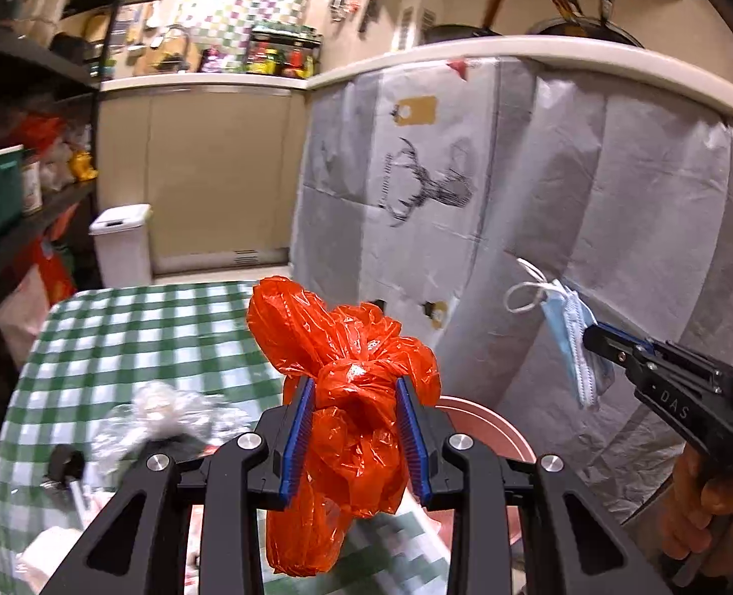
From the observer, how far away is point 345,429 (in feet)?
0.37

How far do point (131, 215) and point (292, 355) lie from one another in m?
0.99

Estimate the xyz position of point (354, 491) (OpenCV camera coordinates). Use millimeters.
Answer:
(-4, 74, 102)

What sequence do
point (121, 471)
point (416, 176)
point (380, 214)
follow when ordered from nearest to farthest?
point (121, 471), point (416, 176), point (380, 214)

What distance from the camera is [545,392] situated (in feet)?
1.25

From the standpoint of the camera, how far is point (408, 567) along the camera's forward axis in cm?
18.5

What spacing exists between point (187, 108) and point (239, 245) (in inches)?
24.77

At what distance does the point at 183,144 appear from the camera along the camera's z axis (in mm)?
891

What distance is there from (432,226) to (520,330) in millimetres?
253

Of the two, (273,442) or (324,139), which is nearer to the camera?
(273,442)

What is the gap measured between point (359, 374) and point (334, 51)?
1.68 metres

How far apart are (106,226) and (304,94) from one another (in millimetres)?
879

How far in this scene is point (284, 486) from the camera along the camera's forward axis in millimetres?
63

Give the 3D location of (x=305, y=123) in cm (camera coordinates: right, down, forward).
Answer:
(-24.0, -70.8, 109.5)

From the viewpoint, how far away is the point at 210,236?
3.724 ft

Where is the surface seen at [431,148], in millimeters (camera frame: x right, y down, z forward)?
(121, -274, 515)

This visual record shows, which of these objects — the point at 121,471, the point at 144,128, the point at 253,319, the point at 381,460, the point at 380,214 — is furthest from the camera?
the point at 144,128

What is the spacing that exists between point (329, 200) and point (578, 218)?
0.71m

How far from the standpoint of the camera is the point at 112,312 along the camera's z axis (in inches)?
15.52

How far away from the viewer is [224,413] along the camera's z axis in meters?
0.28

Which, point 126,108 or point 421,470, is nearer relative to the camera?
point 421,470

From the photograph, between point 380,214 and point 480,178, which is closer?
point 480,178

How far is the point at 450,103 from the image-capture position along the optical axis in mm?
451
